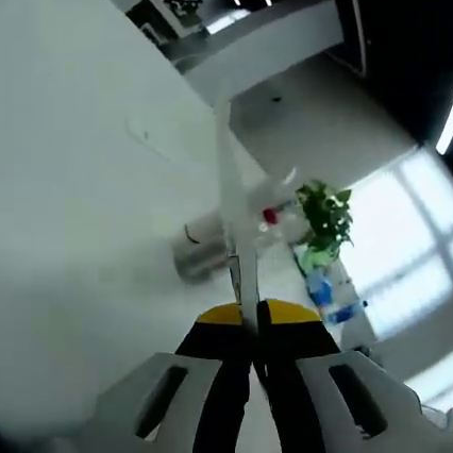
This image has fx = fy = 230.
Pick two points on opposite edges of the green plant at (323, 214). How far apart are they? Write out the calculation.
Real span ~ 34.9 cm
Edge pixels: (322, 181), (325, 251)
Span in pixels = sqrt((325 - 322)**2 + (251 - 181)**2) = 70 px
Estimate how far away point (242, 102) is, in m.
3.333
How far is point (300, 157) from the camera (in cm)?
273.7
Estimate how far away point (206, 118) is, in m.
0.813
